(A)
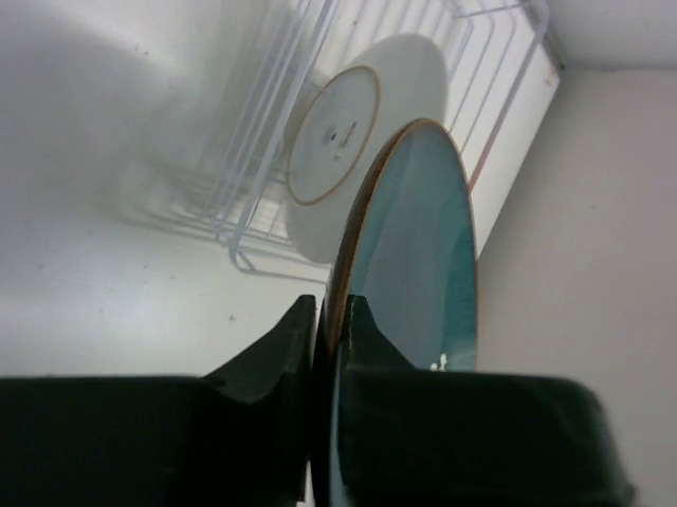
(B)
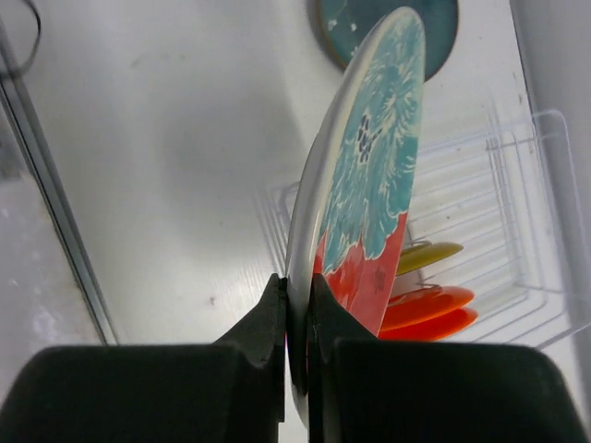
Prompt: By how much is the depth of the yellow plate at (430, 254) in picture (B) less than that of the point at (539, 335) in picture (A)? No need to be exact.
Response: 41 cm.

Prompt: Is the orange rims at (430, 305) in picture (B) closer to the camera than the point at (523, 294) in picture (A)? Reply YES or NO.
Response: YES.

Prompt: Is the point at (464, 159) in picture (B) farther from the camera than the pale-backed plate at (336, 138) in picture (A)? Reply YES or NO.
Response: YES.

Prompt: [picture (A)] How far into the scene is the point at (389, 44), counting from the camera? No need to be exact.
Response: 34 cm.

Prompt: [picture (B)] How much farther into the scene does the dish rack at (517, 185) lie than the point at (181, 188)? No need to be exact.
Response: 15 cm.

